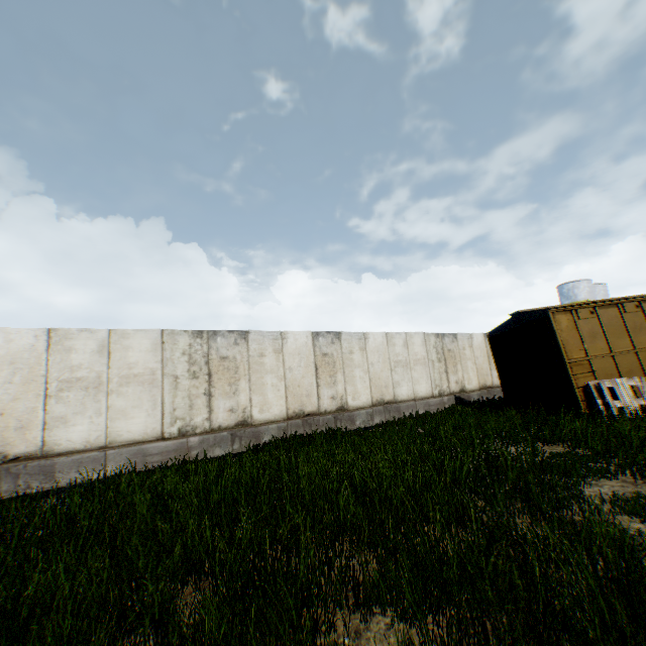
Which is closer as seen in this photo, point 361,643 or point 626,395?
point 361,643

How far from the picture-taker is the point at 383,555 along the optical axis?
3.54m

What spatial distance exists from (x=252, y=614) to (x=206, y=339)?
799 cm

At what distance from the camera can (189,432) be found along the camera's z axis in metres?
8.91

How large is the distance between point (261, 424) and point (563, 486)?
25.2 ft

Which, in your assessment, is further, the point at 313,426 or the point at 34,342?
the point at 313,426

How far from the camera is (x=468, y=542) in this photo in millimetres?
2938

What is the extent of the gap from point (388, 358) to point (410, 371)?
4.51 ft

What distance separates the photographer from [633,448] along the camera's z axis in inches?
227

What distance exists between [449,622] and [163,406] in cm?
815

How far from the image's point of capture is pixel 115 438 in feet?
26.2

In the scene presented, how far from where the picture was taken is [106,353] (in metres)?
8.23

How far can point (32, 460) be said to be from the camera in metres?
7.11

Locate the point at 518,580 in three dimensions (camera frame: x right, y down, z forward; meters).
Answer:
(1.52, 2.01, 2.52)

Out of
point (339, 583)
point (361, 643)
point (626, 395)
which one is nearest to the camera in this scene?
point (361, 643)

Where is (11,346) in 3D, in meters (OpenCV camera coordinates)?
(-7.03, 0.54, 7.30)

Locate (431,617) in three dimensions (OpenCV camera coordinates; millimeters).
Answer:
(896, 2430, 2668)

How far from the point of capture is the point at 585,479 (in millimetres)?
4969

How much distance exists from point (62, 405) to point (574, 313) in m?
14.6

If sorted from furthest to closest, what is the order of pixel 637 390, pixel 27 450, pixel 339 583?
pixel 637 390, pixel 27 450, pixel 339 583

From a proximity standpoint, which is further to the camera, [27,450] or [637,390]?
[637,390]

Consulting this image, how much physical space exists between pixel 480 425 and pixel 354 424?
4.27 meters

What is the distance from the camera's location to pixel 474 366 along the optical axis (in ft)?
54.9
